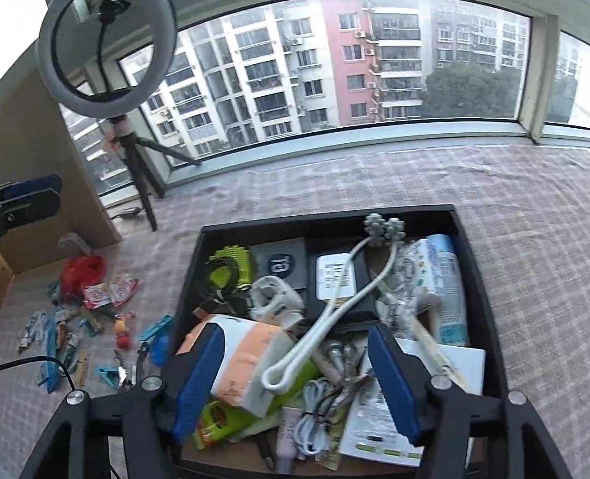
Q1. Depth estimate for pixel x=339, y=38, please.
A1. 40 centimeters or so.

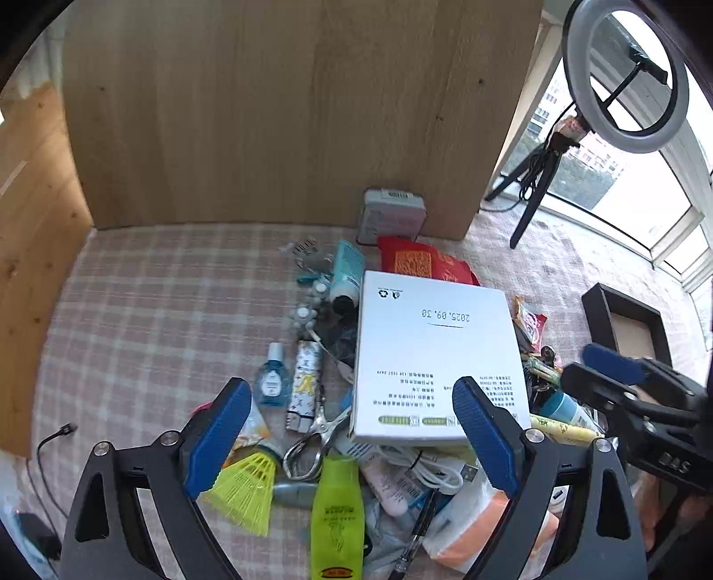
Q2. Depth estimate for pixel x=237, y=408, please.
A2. 9 centimeters or so.

